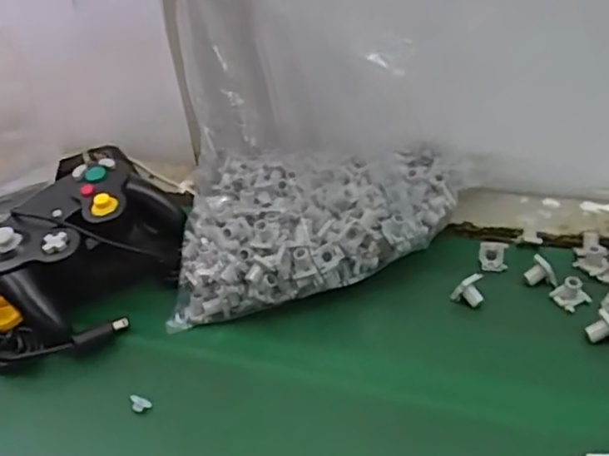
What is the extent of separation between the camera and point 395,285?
0.466m

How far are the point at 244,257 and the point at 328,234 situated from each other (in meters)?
0.062

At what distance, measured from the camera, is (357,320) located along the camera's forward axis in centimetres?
44.6

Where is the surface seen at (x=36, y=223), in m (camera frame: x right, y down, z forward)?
(-0.197, -0.003, 0.466)

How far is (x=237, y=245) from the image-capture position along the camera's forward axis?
45.6 cm

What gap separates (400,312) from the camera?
1.466ft

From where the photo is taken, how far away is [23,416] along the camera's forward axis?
16.36 inches

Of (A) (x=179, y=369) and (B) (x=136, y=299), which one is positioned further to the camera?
(B) (x=136, y=299)

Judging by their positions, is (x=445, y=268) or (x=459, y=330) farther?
(x=445, y=268)

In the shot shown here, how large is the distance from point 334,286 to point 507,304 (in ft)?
0.404

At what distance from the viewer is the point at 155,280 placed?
1.624ft

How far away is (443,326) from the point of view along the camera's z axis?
17.22 inches

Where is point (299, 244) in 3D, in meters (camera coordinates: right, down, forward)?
(-0.004, 0.011, 0.447)

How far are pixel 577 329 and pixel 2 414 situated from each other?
0.387 metres

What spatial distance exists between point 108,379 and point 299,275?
146mm

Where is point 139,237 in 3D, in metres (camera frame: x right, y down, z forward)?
(-0.128, 0.007, 0.492)

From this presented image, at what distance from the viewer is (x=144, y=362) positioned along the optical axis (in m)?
0.436

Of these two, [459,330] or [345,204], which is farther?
[345,204]

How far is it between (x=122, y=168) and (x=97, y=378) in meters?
0.168

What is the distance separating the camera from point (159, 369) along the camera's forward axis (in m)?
0.430

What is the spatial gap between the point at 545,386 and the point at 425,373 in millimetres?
74
